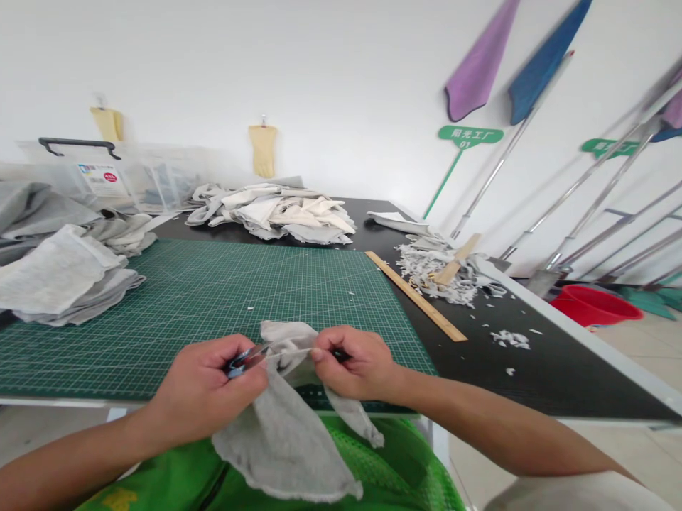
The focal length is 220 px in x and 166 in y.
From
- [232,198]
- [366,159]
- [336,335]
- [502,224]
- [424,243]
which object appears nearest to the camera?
[336,335]

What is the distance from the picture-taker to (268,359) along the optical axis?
0.19 meters

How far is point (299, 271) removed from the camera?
500 millimetres

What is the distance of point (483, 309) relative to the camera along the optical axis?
0.50 m

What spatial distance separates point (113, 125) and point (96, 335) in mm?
1332

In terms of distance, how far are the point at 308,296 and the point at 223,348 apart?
262 millimetres

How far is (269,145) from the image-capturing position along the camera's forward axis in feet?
3.42

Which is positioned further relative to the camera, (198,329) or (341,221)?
(341,221)

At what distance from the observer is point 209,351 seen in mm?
158

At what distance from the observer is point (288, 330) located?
0.25 metres

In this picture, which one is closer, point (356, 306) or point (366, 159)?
point (356, 306)

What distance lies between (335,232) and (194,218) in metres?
0.47

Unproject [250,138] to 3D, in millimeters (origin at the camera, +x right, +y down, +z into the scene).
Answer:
(-459, -791, 1034)

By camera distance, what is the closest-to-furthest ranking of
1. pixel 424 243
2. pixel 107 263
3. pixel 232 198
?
1. pixel 107 263
2. pixel 232 198
3. pixel 424 243

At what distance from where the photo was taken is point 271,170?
44.17 inches

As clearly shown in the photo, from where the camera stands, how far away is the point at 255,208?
2.074 feet

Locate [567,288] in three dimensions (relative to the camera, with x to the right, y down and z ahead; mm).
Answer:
(1569, 310, 1838)

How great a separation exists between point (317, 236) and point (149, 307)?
1.492 ft

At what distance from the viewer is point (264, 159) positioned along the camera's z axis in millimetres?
1074

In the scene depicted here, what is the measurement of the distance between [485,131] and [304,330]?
4.982 feet

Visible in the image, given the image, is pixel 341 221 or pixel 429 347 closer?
pixel 429 347

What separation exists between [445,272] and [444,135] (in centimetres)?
107.0

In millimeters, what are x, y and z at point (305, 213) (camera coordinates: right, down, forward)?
(-116, -181, 690)
